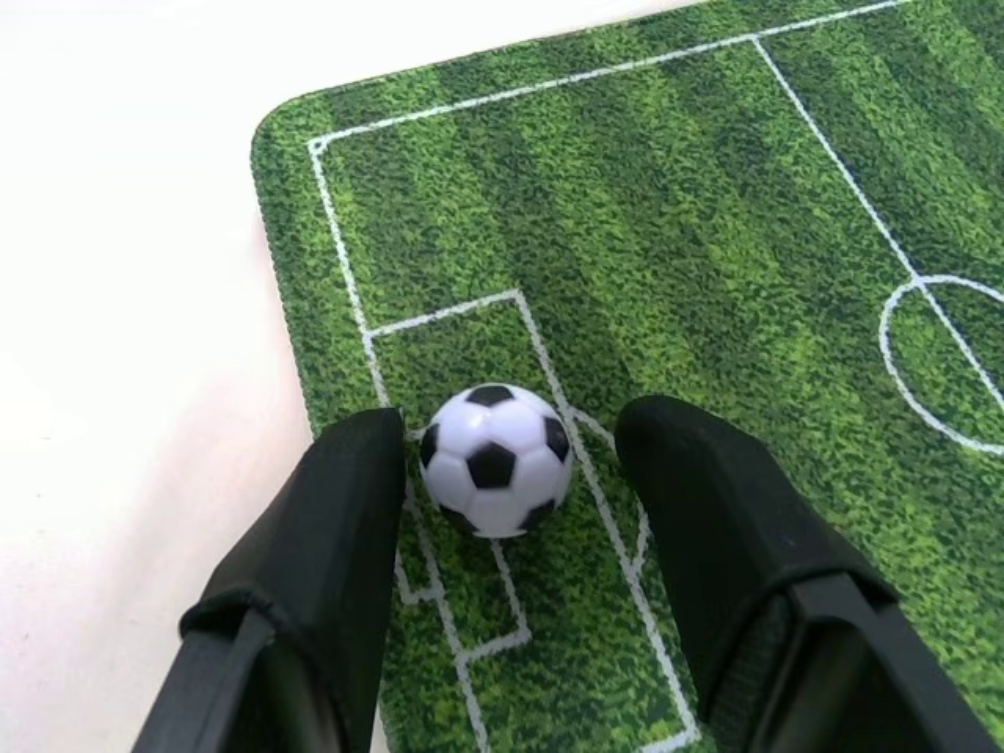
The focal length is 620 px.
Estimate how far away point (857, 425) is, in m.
0.112
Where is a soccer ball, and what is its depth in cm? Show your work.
Position in the image: (494, 463)
Edges: (449, 400), (543, 517)
Span in the image = √((543 − 449)² + (517 − 400)²) = 150 px
Real span ≈ 2.2 cm
Depth = focal length × real span / span in the image = 620 × 2.2 / 150 = 9.1 cm
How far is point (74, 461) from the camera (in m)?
0.119
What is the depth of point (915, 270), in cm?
12.5
